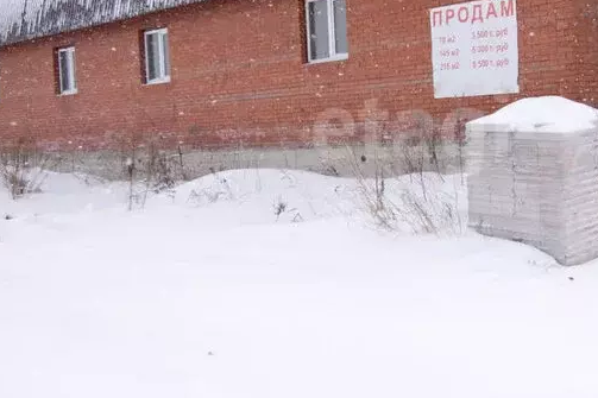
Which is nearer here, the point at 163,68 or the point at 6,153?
the point at 163,68

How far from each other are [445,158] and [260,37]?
15.4 ft

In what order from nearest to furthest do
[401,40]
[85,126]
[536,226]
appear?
[536,226] < [401,40] < [85,126]

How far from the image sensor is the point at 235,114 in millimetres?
13140

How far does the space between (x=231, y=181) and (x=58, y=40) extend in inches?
352

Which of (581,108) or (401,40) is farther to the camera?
(401,40)

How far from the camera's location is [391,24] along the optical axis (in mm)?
9975

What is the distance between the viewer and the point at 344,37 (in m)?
11.1

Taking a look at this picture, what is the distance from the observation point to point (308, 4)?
11.6 meters

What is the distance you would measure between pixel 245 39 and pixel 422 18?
422cm

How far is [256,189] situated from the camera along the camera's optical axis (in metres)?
10.2

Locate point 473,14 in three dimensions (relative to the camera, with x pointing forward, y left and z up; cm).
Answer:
(888, -239, 254)

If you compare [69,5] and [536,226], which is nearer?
[536,226]

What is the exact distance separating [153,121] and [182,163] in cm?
153

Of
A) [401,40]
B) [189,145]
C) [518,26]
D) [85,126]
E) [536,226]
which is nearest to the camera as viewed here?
[536,226]

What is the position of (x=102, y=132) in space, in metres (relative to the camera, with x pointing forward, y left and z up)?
(16.57, 4.50, 1.58)

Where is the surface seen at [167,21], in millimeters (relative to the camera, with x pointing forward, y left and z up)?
(14385, 2723, 3700)

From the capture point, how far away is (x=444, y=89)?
30.8 ft

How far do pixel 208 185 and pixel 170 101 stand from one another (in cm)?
457

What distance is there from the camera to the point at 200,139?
14.1m

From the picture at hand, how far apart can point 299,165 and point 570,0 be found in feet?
18.7

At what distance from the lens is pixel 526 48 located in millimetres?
8358

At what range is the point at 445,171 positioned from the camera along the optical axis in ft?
30.6
